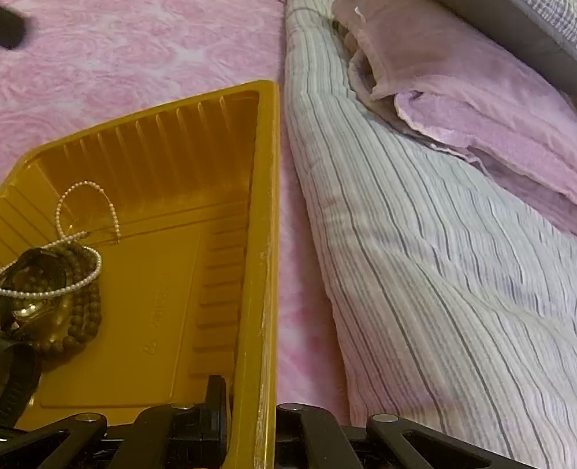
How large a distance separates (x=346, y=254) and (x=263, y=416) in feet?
0.701

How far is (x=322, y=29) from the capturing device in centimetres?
69.6

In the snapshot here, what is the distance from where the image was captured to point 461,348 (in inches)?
8.43

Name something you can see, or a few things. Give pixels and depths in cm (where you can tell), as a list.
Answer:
- bed [119, 34]: 60.1 cm
- tray [264, 208]: 16.6 cm
- bead bracelet [79, 312]
- pearl necklace [50, 283]

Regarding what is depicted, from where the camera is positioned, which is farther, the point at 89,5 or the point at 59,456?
the point at 89,5

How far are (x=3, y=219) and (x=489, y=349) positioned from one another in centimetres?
31.3

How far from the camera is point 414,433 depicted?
7.6 centimetres

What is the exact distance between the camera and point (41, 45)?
1.647ft

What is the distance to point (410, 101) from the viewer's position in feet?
1.353

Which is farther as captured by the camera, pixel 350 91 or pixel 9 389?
pixel 350 91

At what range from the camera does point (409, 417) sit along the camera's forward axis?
0.213 metres

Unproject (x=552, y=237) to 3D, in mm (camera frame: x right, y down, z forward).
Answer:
(263, -4, 371)

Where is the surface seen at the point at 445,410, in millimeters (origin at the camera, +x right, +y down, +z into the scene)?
(82, 86, 196)

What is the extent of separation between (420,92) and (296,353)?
28.6 cm

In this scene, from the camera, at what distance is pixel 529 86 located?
1.423 ft

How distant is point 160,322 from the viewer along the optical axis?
0.218 meters

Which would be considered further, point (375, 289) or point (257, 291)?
point (375, 289)

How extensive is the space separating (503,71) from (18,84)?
557 mm
